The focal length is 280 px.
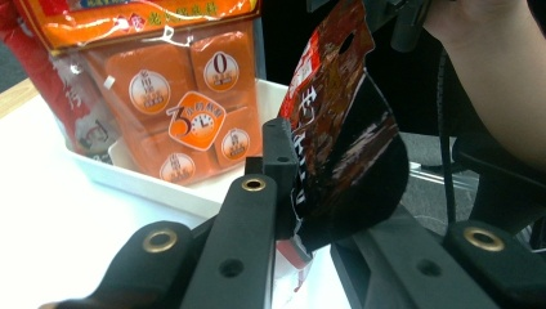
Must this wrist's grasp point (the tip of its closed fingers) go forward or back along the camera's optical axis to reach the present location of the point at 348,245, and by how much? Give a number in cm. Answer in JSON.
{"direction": "back", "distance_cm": 3.1}

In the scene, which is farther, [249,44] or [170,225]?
[249,44]

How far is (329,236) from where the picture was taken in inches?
2.84

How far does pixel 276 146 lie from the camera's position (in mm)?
98

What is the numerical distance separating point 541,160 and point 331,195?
1.435 feet

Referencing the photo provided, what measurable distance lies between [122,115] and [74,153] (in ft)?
0.247

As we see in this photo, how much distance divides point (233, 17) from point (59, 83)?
155 mm

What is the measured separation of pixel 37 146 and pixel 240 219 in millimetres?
383

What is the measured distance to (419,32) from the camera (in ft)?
0.850

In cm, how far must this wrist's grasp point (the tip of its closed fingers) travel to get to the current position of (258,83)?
21.6

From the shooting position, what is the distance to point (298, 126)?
103mm

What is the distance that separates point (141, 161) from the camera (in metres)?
0.260

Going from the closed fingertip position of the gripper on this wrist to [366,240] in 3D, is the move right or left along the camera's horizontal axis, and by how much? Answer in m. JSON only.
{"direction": "right", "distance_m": 0.017}

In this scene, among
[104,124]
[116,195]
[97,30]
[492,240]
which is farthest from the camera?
[116,195]

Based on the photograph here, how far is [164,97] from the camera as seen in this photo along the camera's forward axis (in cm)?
24.5

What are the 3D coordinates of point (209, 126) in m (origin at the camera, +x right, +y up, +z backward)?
(-0.064, 0.028, -0.281)

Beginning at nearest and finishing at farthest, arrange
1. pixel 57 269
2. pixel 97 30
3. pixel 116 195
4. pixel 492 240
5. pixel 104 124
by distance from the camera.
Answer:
pixel 492 240 → pixel 97 30 → pixel 57 269 → pixel 104 124 → pixel 116 195

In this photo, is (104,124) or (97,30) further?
(104,124)

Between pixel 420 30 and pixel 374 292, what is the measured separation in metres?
0.270

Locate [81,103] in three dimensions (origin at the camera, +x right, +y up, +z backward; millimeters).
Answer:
(-171, 46, -248)

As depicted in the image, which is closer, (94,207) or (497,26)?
(497,26)

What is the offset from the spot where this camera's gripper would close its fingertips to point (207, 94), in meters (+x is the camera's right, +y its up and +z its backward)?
(-0.067, 0.053, -0.160)

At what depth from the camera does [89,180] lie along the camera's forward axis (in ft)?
0.997

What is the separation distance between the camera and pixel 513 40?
0.842 ft

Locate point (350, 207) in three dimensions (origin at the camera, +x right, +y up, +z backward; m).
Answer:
(0.019, -0.013, -0.066)

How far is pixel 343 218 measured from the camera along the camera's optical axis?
6.8 centimetres

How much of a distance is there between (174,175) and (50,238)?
123mm
